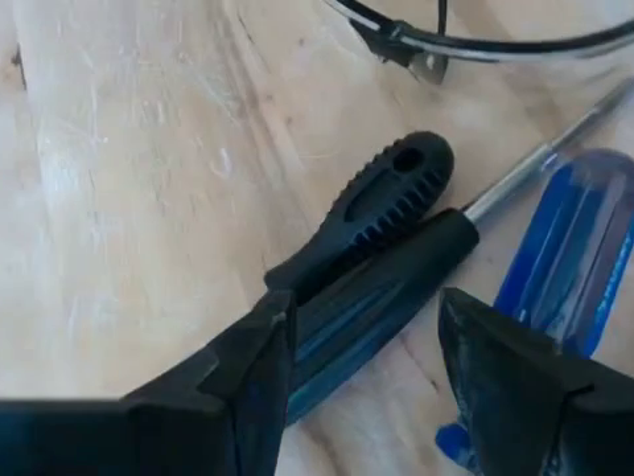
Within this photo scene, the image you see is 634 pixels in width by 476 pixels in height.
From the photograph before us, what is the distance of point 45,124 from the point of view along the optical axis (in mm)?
242

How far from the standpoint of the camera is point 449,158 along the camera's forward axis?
0.151 metres

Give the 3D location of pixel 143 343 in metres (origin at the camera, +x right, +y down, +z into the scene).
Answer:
(-0.076, 0.046, 0.190)

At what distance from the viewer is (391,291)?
14.1 centimetres

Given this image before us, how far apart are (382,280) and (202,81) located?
14.2 centimetres

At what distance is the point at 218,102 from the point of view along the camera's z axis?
0.209 meters

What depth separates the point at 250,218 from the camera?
0.188 m

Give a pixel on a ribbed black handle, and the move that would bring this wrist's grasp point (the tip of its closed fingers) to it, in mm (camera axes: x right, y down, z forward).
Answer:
(383, 185), offset (10, -36, 41)

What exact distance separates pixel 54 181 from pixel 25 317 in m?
0.071

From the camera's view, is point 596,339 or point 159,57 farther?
point 159,57

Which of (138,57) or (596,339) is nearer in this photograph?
(596,339)

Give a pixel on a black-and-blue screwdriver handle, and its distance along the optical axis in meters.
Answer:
(357,311), 0.140 meters

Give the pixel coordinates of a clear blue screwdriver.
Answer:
(573, 245)

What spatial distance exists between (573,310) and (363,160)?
9.5 cm

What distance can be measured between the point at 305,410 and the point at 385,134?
11.2 cm

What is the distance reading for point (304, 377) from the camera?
13.9cm

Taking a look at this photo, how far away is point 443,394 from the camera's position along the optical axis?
0.149 meters

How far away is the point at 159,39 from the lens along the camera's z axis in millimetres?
232

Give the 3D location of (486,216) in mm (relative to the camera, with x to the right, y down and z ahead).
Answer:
(63, -8, 157)
